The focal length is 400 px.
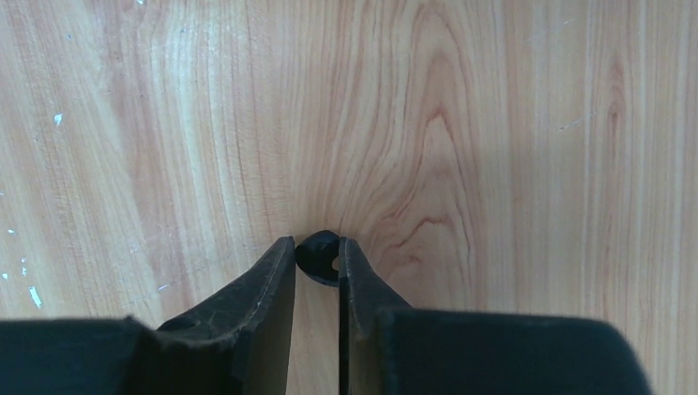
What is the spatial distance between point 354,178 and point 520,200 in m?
0.066

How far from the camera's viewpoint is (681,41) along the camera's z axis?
0.155 metres

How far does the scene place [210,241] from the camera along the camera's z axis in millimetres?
152

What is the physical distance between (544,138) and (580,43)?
0.118ft

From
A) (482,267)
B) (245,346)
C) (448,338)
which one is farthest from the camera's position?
(482,267)

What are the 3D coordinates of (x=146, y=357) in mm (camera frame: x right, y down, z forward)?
(-19, 15, 37)

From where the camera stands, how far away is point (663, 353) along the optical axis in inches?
7.01

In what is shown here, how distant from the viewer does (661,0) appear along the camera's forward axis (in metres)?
0.152

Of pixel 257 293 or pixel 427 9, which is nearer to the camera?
pixel 257 293

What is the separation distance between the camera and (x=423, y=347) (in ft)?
0.106

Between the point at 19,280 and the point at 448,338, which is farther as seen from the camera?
the point at 19,280

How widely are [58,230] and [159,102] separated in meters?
0.063

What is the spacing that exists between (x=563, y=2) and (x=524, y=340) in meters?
0.155

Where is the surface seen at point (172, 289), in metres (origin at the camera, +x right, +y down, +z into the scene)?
(-0.069, 0.036, 0.153)

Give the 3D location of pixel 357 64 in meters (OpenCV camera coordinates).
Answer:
(0.003, -0.048, 0.146)

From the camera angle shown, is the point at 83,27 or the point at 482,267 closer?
the point at 83,27

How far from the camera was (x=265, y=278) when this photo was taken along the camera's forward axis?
10.1cm

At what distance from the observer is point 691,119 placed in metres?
0.161

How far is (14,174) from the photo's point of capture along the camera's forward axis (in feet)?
0.461

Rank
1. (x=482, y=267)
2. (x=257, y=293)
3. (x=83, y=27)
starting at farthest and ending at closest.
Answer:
(x=482, y=267), (x=83, y=27), (x=257, y=293)

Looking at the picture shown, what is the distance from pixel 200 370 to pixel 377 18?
0.131 m

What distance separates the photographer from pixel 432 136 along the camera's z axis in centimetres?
15.3

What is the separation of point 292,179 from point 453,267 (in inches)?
2.87
